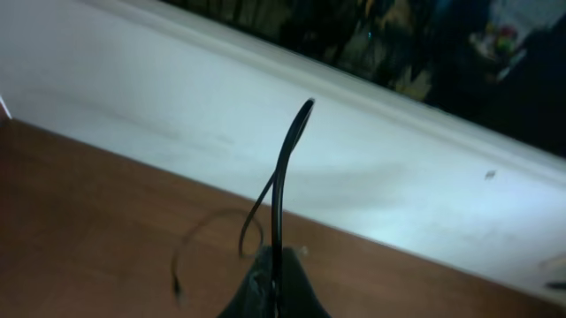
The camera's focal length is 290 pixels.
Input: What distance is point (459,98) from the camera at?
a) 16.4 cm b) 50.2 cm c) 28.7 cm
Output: b) 50.2 cm
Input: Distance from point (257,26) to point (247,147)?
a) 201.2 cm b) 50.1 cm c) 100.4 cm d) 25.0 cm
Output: d) 25.0 cm
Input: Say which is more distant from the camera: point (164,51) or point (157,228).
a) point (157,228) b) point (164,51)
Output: a) point (157,228)
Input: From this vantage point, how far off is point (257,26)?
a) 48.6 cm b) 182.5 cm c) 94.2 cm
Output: a) 48.6 cm
